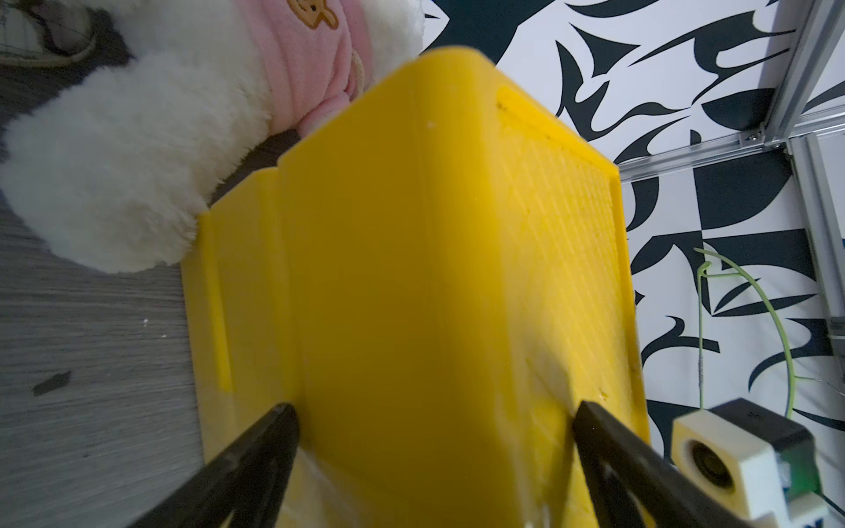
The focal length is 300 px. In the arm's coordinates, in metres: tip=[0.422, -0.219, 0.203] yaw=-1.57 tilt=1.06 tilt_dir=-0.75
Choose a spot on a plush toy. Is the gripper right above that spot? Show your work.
Plush toy: pixel (121, 156)
Where the gripper would land: (430, 420)
Gap right in the picture ≈ -0.077 m
Gap up in the picture ≈ 0.096 m
Picture right, in the arm's axes = (cos(yaw), sin(yaw)) = (cos(-1.57), sin(-1.57)) = (0.001, -1.000)
Picture up, in the arm's axes = (-sin(yaw), cos(yaw)) = (1.000, 0.001)
Move = gap right × picture right + gap up × picture up = -0.077 × (0.001, -1.000) + 0.096 × (1.000, 0.001) = (0.096, 0.077) m
Target = tip + move = (0.422, -0.219) + (0.096, 0.077) = (0.518, -0.142) m
Distance to move = √(0.096² + 0.077²) = 0.123 m
Lined up (within 0.02 m)? 0.123 ≥ 0.02, so no
